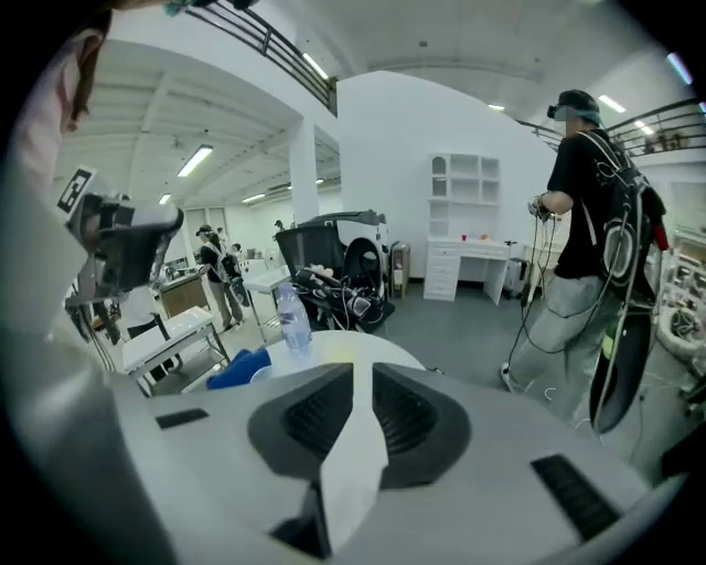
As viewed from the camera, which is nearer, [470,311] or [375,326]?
[375,326]

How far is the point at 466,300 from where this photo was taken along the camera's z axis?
1.96 metres

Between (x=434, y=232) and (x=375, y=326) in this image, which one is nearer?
(x=375, y=326)

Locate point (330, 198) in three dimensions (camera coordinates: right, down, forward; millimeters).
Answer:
(-905, -2495, 4669)

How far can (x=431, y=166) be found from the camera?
179.0 centimetres

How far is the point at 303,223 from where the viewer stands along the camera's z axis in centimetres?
139.2

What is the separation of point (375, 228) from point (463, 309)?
1397 millimetres

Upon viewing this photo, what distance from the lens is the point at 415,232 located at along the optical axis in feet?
7.53

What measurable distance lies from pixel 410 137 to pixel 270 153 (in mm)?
2544

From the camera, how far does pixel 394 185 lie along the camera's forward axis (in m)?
2.16

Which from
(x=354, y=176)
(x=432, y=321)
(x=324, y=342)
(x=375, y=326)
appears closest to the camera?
(x=324, y=342)

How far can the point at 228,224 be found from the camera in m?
5.00

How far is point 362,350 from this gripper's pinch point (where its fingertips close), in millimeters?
336

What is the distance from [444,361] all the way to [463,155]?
236.1 cm

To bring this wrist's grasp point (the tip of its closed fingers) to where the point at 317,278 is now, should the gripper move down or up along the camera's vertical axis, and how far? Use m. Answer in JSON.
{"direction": "up", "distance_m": 0.062}

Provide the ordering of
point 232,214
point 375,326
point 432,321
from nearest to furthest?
1. point 375,326
2. point 432,321
3. point 232,214

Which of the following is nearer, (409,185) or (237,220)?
(409,185)

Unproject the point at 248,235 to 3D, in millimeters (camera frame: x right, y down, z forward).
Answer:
(-3941, -1587, 5108)

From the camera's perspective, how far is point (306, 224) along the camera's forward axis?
1371mm

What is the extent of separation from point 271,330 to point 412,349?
145.5 cm

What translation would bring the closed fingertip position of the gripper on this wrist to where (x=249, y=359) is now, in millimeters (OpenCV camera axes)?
(-239, 122, 202)

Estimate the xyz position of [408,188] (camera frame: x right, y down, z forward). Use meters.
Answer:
(0.680, -1.301, 2.110)

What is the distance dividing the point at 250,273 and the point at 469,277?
14.571ft

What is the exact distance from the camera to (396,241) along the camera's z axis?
2433mm

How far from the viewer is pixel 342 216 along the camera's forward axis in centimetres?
126.9

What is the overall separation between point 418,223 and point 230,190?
5532mm

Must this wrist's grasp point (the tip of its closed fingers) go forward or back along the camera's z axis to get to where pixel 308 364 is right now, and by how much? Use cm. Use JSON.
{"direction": "forward", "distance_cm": 26.5}
